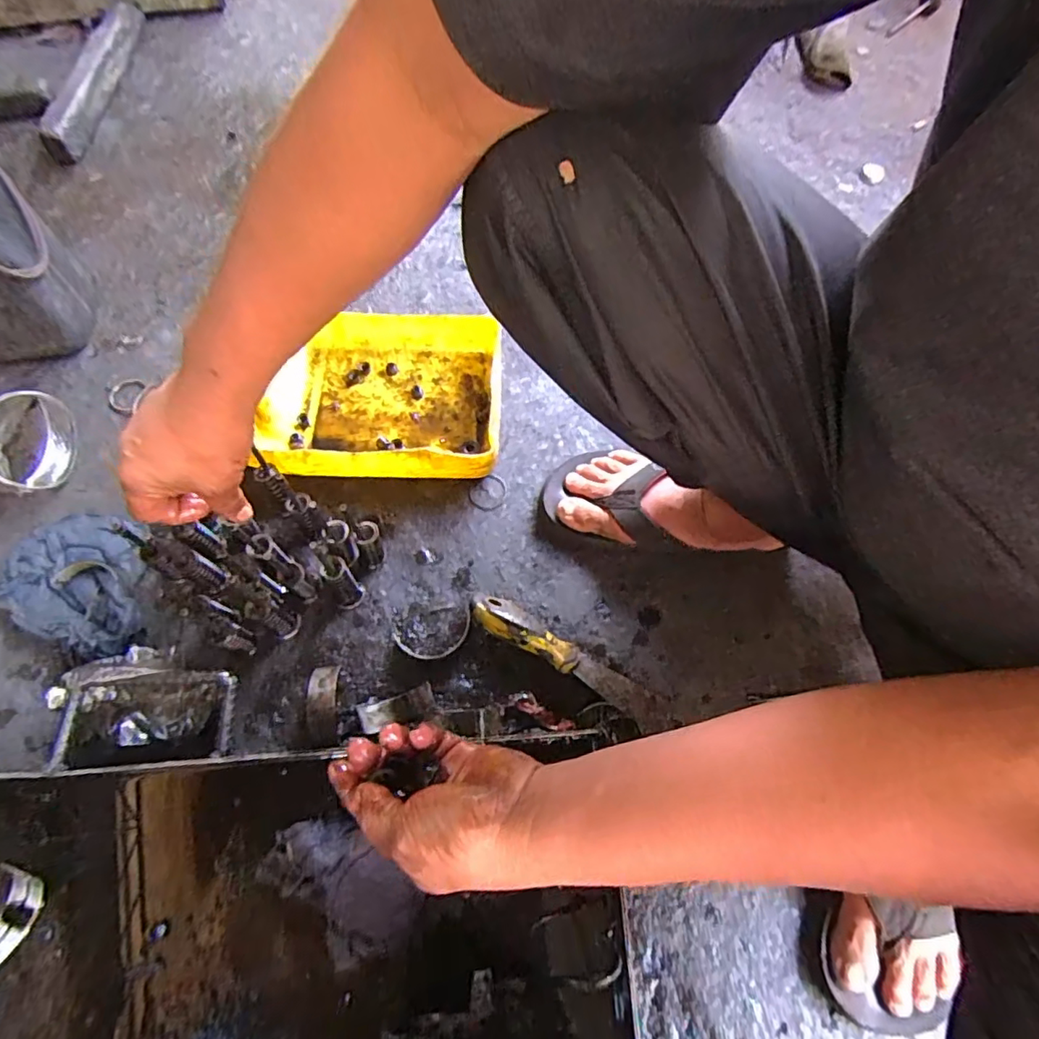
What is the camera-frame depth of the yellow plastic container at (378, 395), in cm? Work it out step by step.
Edge pixels: (260, 400), (502, 399)
Physical span parallel to the image plane ≈ 25.8 cm
Span in pixels = sqrt((502 - 260)^2 + (400 - 399)^2) = 242 px
Focal length ≈ 570 px
Depth = focal length * physical span / span in pixels = 570 * 25.8 / 242 = 60.8 cm
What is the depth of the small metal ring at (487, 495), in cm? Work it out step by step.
Edge pixels: (468, 493), (507, 493)
Physical span parallel to the image plane ≈ 4.1 cm
Span in pixels = 507 - 468 = 39 px
Depth = focal length * physical span / span in pixels = 570 * 4.1 / 39 = 59.9 cm
